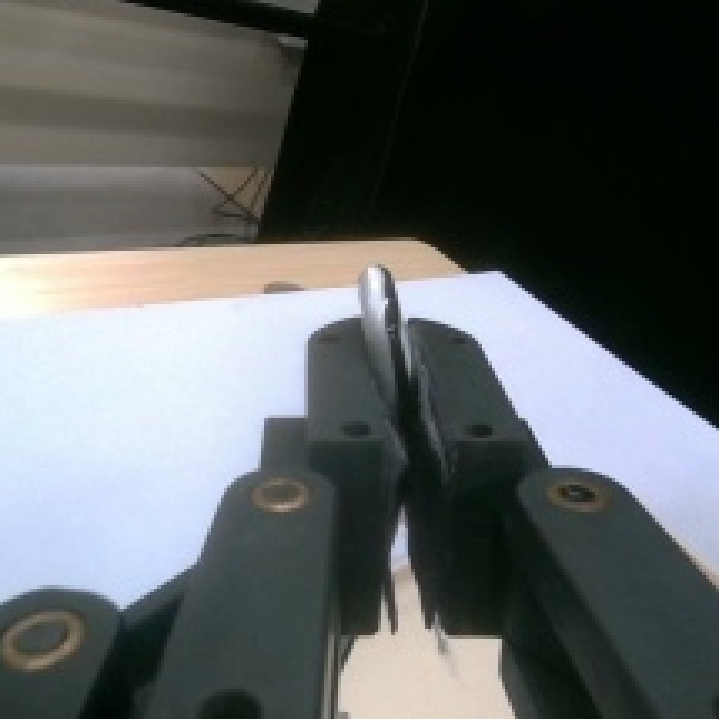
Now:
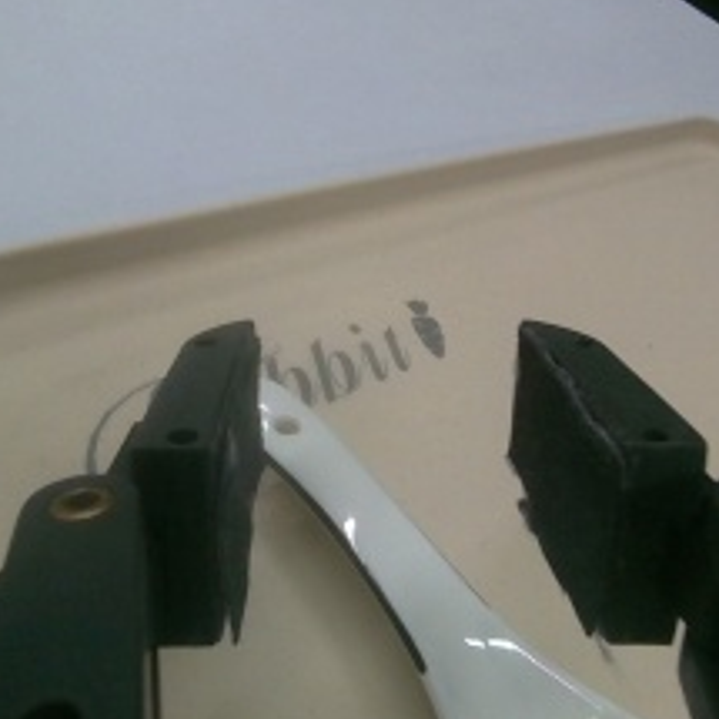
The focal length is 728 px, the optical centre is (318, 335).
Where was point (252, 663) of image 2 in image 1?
out of view
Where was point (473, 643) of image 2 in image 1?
out of view
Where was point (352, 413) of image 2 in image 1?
out of view
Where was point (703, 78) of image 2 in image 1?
[592, 423]
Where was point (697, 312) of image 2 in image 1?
hidden
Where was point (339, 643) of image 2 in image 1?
out of view
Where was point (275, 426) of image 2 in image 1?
out of view
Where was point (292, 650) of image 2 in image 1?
out of view
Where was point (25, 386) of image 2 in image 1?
out of view
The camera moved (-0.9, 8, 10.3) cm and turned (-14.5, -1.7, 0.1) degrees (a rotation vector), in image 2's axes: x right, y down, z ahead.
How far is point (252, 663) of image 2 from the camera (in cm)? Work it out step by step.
Same point in image 1: out of view, so can't triangulate
Depth ≈ 12.2 cm
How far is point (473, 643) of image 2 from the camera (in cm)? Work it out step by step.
Same point in image 1: out of view, so can't triangulate
Depth ≈ 10.6 cm
